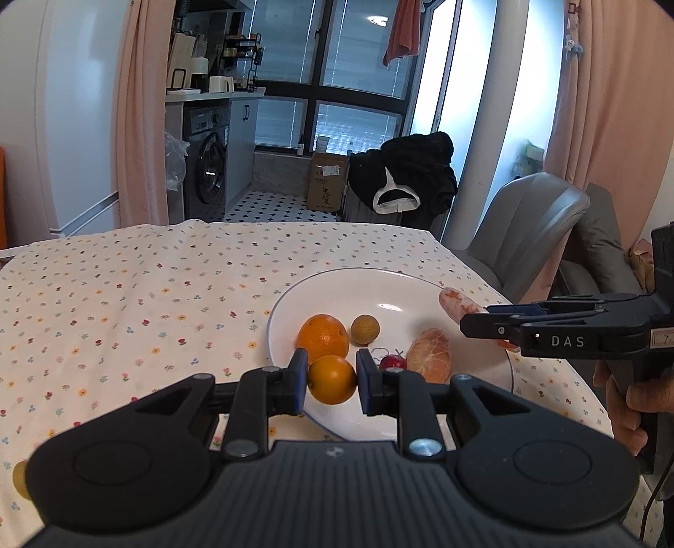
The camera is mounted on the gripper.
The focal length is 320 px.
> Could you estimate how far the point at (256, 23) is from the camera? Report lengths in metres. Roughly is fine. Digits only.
1.99
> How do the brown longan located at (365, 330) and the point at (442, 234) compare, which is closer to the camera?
brown longan located at (365, 330)
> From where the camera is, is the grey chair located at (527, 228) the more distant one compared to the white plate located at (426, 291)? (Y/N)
Y
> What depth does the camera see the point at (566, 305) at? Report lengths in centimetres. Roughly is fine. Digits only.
20
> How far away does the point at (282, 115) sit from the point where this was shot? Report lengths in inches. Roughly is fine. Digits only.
97
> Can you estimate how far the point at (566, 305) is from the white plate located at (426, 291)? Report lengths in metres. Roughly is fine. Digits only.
0.15
